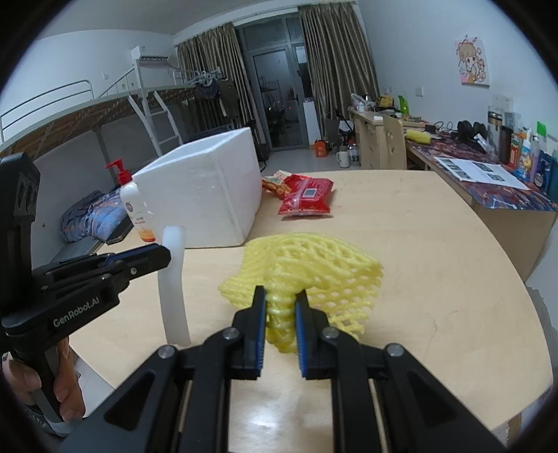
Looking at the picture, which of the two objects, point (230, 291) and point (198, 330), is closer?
point (230, 291)

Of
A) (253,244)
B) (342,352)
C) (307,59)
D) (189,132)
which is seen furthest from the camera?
(189,132)

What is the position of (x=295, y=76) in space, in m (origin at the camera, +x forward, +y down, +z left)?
(2.869, -2.720, -0.268)

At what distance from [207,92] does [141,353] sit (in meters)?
3.045

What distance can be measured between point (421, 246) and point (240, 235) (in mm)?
277

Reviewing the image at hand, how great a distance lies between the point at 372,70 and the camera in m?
2.330

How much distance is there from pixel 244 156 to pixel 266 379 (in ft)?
1.086

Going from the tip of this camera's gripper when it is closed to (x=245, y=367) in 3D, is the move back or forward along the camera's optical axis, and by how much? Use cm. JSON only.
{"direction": "back", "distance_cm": 6.7}

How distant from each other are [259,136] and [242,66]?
1354 millimetres

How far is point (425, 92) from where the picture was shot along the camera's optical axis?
3.809 ft

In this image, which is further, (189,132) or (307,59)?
(189,132)

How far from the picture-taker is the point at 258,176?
0.424 meters

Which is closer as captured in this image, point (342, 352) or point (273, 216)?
point (342, 352)

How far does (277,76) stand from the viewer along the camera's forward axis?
2.913 metres

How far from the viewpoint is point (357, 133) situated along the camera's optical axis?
229.2cm

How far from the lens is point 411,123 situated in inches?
46.63

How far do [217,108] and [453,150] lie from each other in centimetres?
375.7

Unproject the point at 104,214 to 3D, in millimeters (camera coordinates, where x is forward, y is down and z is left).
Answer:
(1108, -156, 1208)

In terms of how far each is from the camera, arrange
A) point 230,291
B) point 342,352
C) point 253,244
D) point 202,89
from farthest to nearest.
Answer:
point 202,89 → point 253,244 → point 230,291 → point 342,352

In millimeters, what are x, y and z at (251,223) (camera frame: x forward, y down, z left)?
(376, -24, 48)

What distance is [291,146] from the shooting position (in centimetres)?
365.8

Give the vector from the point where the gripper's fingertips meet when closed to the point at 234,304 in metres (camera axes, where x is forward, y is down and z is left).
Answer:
(0.015, 0.011, 0.033)

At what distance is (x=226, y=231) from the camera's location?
1.060 feet

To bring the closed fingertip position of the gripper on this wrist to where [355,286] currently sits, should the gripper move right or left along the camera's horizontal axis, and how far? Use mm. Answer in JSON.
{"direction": "right", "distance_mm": 45}

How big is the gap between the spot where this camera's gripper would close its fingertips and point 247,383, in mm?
111

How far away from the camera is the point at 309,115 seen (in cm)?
318.5

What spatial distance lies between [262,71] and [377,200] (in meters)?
3.799
